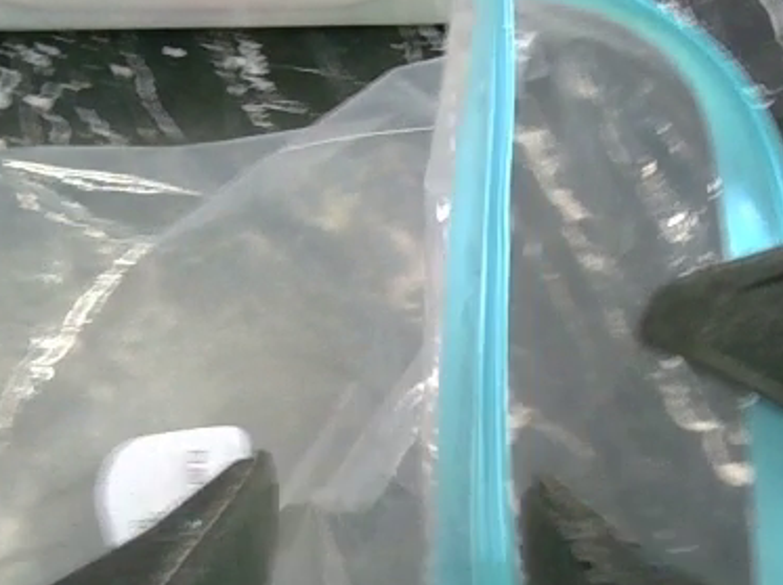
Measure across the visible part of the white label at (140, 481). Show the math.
Real span ≈ 5.7 cm
Edges: (99, 512), (218, 426)
Apparent span = sqrt((218 - 99)^2 + (512 - 426)^2) = 147 px
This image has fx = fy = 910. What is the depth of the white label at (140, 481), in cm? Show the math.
Distance = focal length * real span / apparent span = 910 * 5.7 / 147 = 35.3 cm
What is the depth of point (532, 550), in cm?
12.8
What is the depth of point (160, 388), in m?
0.37
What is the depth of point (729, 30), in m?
0.58
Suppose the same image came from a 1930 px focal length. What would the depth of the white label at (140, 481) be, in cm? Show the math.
Distance = focal length * real span / apparent span = 1930 * 5.7 / 147 = 74.8 cm
